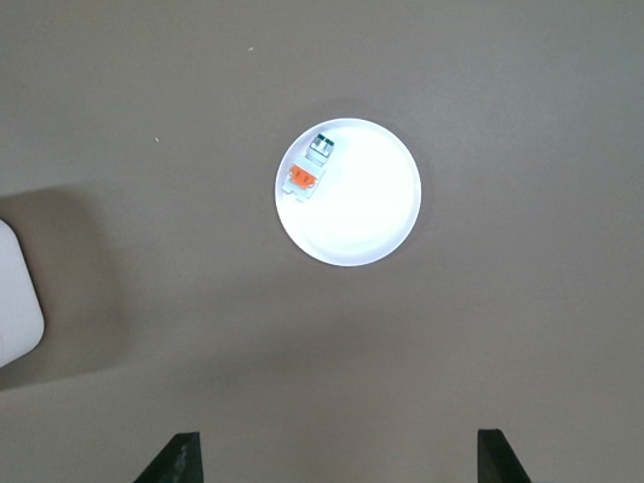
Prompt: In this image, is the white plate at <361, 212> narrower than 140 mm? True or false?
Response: false

